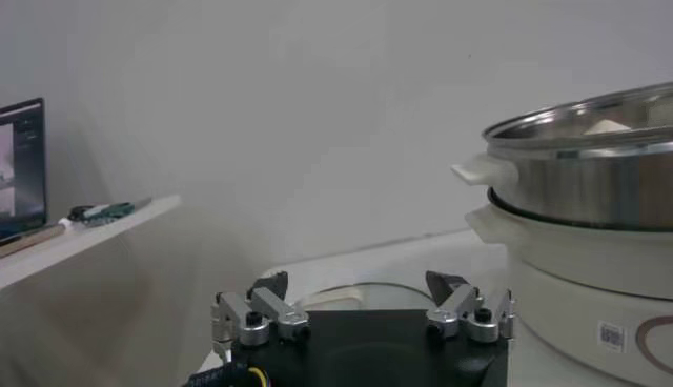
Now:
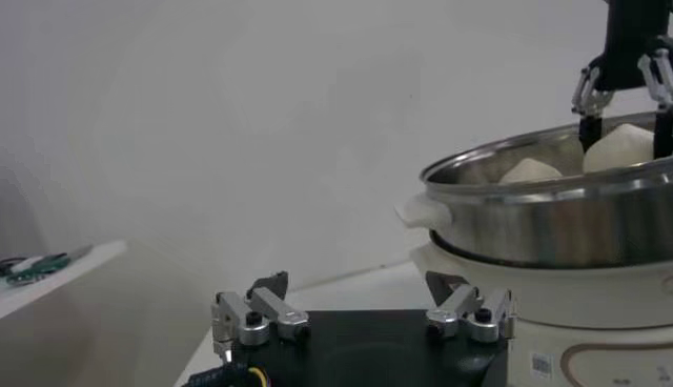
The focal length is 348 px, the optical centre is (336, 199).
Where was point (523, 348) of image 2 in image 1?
[590, 319]
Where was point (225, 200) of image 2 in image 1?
[275, 161]
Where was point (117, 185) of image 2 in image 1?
[175, 143]
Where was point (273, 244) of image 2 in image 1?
[320, 207]
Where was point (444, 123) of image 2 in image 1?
[507, 87]
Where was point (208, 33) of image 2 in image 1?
out of view
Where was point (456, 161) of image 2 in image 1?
[524, 123]
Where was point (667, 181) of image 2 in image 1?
out of view
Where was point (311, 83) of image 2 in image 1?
[366, 42]
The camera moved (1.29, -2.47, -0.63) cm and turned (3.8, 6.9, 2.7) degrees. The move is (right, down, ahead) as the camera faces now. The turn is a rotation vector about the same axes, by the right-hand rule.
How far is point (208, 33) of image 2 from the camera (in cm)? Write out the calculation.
Match in image 1: out of view, so can't triangulate
Depth by eye ~ 65.0 cm
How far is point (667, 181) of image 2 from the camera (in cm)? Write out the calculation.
Match in image 1: out of view, so can't triangulate
Depth by eye ~ 22.8 cm
